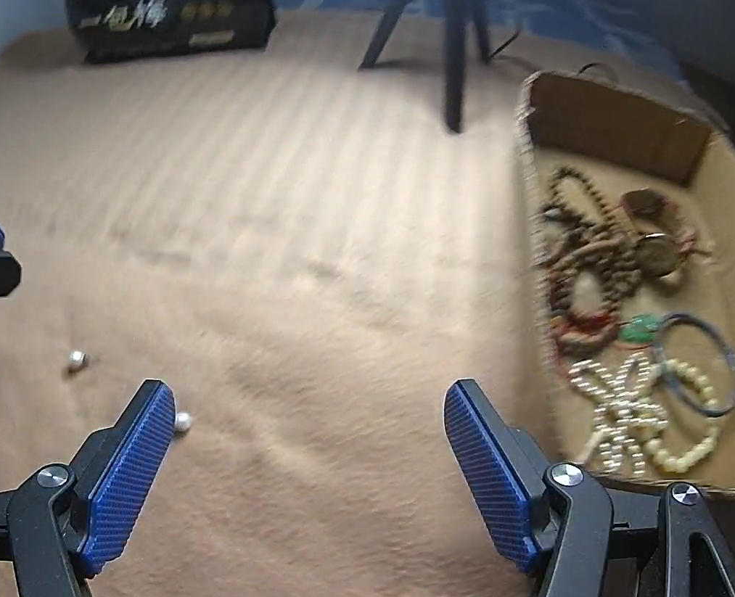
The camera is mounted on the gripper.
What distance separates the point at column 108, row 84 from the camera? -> The range from the camera to the point at column 108, row 84 is 37.8 cm.
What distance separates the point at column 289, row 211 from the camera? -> The range from the camera to the point at column 289, row 211 is 27.2 cm.
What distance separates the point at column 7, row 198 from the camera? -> The range from the camera to the point at column 7, row 198 is 28.3 cm.
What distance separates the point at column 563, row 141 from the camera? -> The range from the camera to the point at column 563, row 141 is 30.0 cm.
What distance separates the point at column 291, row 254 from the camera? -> The range from the camera to the point at column 291, row 254 is 25.3 cm.
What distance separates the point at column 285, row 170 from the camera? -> The range from the camera to the point at column 285, row 170 is 29.5 cm.
